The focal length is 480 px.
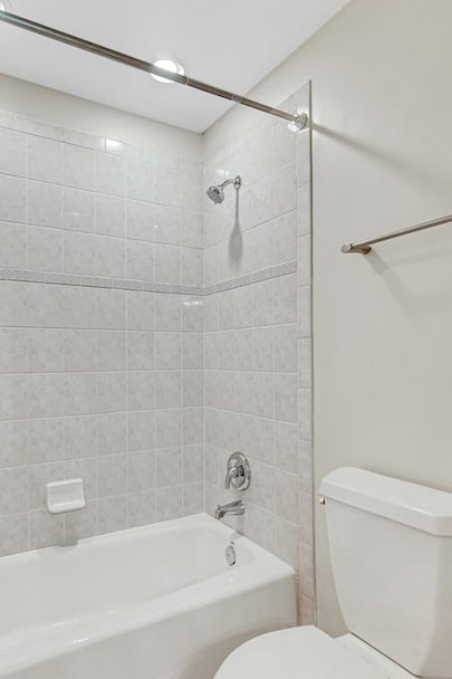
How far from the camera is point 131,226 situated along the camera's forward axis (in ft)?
7.88

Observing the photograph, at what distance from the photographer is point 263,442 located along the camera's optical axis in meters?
2.12

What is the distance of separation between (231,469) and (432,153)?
5.05 ft

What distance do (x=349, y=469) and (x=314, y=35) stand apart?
1.63m

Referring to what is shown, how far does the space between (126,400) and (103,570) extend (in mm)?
773

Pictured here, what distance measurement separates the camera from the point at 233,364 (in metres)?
2.34

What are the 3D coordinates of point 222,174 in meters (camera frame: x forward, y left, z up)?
(2.46, 0.02, 0.85)

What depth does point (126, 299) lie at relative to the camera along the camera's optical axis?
2376 mm

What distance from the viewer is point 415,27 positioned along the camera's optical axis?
146 centimetres

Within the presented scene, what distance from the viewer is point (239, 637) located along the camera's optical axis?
1.77 m

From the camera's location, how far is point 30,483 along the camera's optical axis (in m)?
2.12

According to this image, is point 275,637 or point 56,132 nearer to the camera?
point 275,637

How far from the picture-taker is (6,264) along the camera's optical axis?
2083 mm

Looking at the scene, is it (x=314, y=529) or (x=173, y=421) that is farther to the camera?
(x=173, y=421)

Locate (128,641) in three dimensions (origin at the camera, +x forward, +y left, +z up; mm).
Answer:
(1536, 308, -957)

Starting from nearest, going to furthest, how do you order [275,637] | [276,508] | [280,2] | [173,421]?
[275,637], [280,2], [276,508], [173,421]

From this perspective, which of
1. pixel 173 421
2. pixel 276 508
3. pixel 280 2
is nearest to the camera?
pixel 280 2

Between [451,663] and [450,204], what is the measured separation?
3.95ft

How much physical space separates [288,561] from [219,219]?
1.63m

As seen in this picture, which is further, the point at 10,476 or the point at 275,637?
the point at 10,476

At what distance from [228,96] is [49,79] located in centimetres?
98

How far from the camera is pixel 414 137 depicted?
4.79 feet

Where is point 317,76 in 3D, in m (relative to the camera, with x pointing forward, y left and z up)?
(1.85, -0.35, 1.02)
